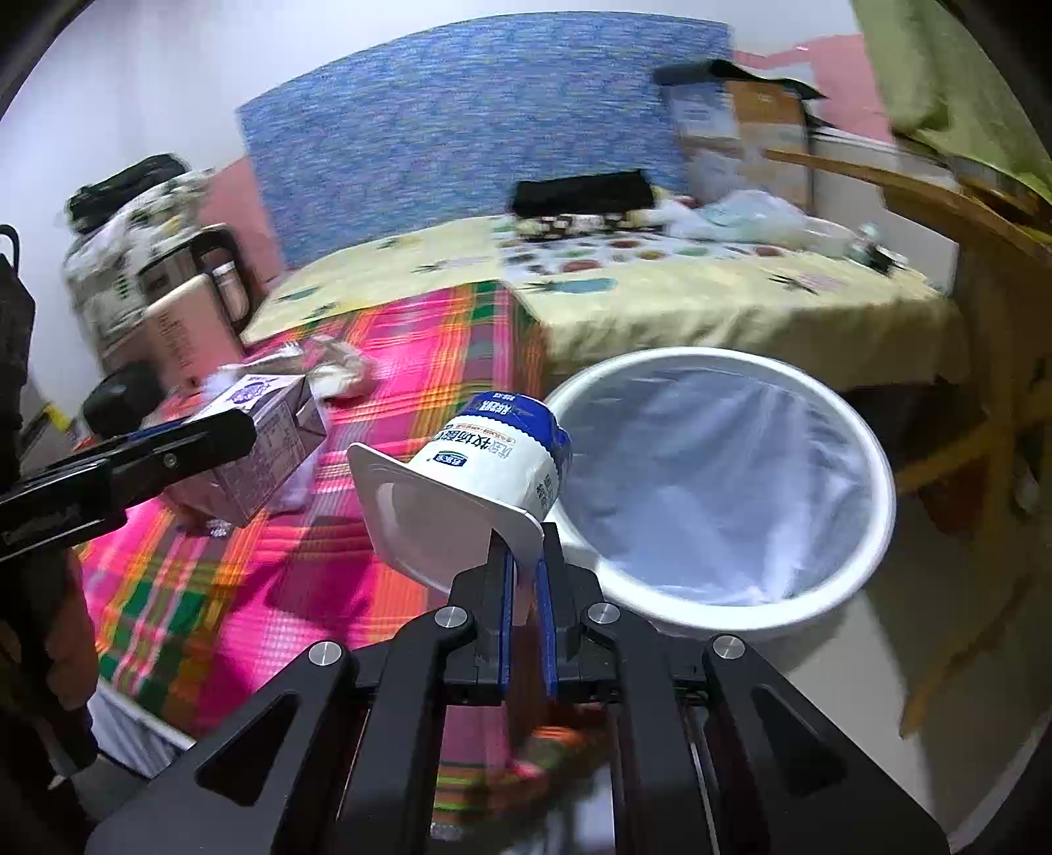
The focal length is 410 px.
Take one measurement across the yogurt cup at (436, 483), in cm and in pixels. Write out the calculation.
Real span ≈ 6.5 cm
Endpoints: (347, 458), (545, 515)
Apparent span = √((545 - 347)² + (515 - 458)²) = 206 px
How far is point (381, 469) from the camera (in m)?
0.119
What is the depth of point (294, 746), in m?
0.042
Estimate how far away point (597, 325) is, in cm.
58.8
